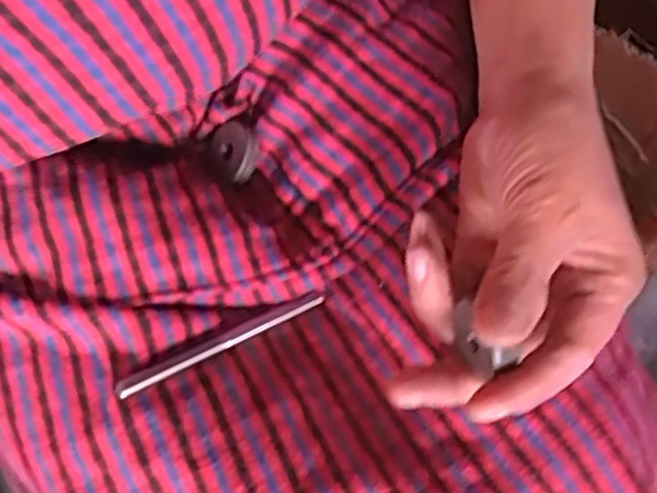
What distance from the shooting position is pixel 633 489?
26.8 centimetres

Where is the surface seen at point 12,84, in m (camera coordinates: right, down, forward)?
(-0.099, -0.051, 0.243)

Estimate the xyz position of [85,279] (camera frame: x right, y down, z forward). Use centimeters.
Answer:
(-9.7, 1.3, 31.0)

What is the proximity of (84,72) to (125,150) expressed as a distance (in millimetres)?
104

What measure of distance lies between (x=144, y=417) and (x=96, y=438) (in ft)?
0.06

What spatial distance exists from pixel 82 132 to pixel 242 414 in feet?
0.40

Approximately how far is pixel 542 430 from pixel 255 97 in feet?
0.66

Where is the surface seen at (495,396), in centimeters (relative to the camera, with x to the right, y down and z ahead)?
(5.4, 4.8, 23.6)

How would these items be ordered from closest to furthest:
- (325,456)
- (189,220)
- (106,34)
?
(106,34)
(325,456)
(189,220)

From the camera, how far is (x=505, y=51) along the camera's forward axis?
29.4 cm

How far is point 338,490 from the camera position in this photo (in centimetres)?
27.4

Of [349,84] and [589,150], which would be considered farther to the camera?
[349,84]

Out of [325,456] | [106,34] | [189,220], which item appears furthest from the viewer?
[189,220]

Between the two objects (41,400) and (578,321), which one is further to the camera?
(41,400)

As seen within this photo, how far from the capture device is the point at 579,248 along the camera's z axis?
0.830 ft

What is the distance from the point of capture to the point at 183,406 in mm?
294

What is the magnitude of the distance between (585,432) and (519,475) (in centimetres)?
3.0

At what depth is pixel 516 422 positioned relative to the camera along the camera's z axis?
0.894ft

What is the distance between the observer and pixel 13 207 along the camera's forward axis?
32.5 centimetres

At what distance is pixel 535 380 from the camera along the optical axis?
237 mm

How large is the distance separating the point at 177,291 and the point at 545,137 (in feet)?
0.52

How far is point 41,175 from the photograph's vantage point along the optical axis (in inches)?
12.93

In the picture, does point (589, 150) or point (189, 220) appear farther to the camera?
point (189, 220)
